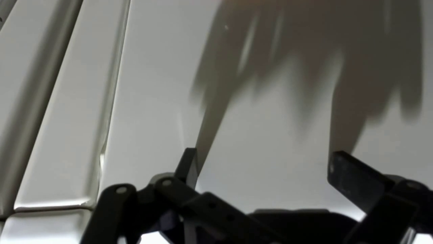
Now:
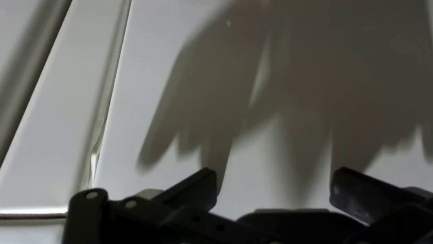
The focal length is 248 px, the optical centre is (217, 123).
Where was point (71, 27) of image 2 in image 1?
[76, 43]
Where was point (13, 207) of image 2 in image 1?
[38, 201]
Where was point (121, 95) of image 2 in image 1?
[123, 101]
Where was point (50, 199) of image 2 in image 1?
[68, 193]
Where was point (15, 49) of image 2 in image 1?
[29, 67]
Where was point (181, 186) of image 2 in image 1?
on the gripper
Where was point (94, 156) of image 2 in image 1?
[102, 155]
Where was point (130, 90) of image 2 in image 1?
[130, 96]
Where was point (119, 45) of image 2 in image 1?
[118, 56]
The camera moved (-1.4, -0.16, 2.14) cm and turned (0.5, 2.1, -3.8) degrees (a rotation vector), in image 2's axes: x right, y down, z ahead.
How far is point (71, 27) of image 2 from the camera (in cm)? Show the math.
Match in image 1: (76, 43)
Lens distortion: small
With the camera's turn undone = (76, 43) rotated by (-0.5, -2.1, 3.8) degrees = (70, 34)
Parallax in y = 34 − 27 = 7 px, too small to triangulate
Depth by eye ≈ 21.7 cm
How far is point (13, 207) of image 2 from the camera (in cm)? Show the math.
Match in image 1: (38, 201)
Lens distortion: small
With the camera's turn undone = (38, 201) rotated by (-0.5, -2.1, 3.8) degrees = (18, 193)
Parallax in y = 193 − 207 = -14 px
Pixels from centre = 193 − 123 = 70 px
Depth = (focal length × move down − pixels from centre × move ahead) / parallax = (248 × (-0.16) − 70 × 2.14) / (-14) = (-39.68 − 149.8) / (-14) = -189.48 / (-14) = 13.5 cm
